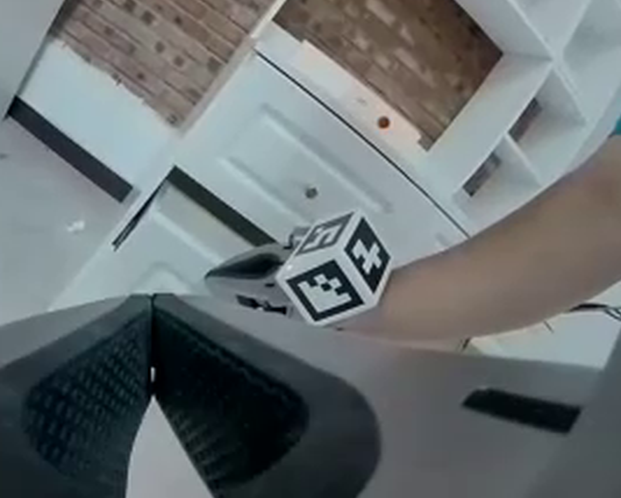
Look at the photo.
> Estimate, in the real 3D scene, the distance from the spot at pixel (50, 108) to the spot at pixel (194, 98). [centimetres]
Around 54.0 centimetres.
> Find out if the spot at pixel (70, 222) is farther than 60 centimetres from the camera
Yes.
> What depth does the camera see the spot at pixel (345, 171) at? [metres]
Roughly 0.572 metres from the viewpoint.
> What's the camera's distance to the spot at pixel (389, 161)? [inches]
The depth is 22.8 inches.
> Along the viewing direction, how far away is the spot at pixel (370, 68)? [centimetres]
It's about 111.5 centimetres away.
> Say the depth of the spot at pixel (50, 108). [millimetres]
The depth is 921 millimetres.
